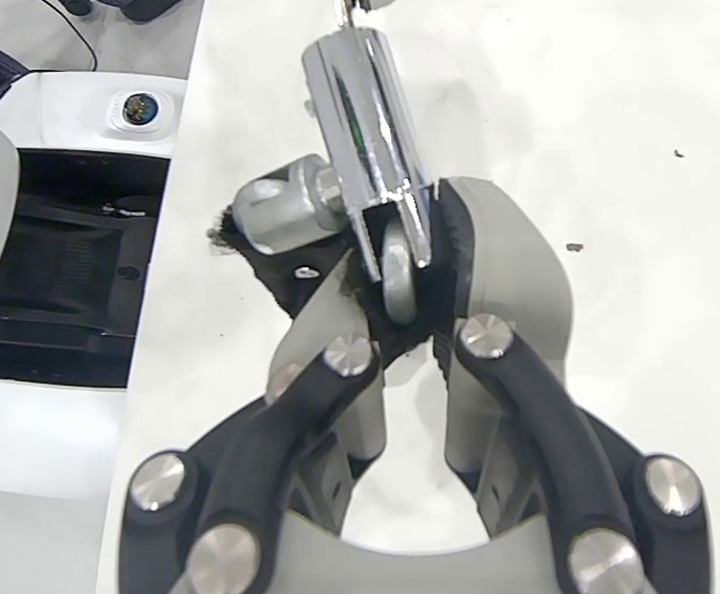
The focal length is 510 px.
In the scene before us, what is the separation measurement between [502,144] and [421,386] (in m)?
0.167

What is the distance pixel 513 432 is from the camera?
0.259 ft

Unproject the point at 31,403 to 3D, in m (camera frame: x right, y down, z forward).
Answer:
(-0.405, 0.128, 0.689)

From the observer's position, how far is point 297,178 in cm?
9.5

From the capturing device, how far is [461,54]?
1.104 feet

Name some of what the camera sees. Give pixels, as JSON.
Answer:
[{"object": "chrome cable lock", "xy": [354, 124]}]

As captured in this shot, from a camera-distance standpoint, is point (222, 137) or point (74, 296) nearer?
point (222, 137)

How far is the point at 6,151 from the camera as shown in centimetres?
43.2

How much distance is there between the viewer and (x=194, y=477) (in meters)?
0.080

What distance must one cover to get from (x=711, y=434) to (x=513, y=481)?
0.271m

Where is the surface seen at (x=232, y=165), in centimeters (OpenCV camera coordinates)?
(-9.6, -9.5, 37.2)

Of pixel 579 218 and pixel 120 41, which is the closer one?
pixel 579 218

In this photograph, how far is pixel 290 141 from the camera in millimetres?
363

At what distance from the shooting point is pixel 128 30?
1.178 metres

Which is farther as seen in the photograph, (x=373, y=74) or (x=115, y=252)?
(x=115, y=252)

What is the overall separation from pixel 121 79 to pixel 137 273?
0.277 m

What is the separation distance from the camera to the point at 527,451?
7.5 centimetres

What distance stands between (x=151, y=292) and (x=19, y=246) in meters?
0.508
